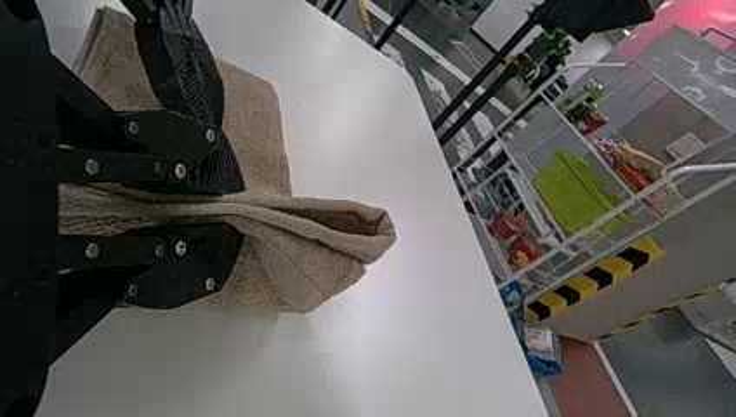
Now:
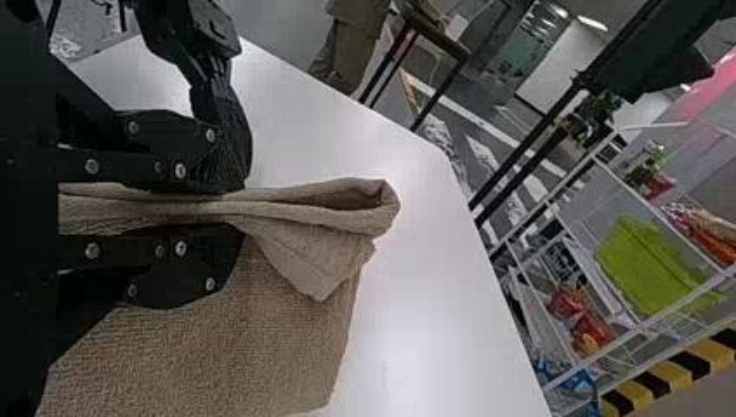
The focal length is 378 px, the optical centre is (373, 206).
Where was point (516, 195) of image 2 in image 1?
[465, 130]
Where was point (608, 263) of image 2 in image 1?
[544, 190]
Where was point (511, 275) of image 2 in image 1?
hidden
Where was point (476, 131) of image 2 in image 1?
[431, 64]
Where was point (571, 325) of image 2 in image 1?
[508, 245]
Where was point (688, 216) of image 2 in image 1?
[614, 149]
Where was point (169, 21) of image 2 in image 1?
out of view
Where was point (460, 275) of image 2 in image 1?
[427, 181]
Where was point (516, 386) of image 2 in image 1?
[471, 266]
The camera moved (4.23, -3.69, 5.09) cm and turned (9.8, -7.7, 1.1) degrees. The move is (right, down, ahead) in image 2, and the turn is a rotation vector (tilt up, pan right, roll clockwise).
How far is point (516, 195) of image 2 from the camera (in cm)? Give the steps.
Match in image 1: (465, 130)
Lens distortion: small
Corrected for the turn = (465, 130) rotated by (-9.8, 7.7, -1.1) degrees = (518, 192)
Shift in y = 192 - 195 = -3 px, too small to triangulate
Estimated depth ≈ 401.4 cm
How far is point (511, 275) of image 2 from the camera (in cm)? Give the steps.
Match in image 1: hidden, so can't triangulate
Estimated depth ≈ 209.6 cm
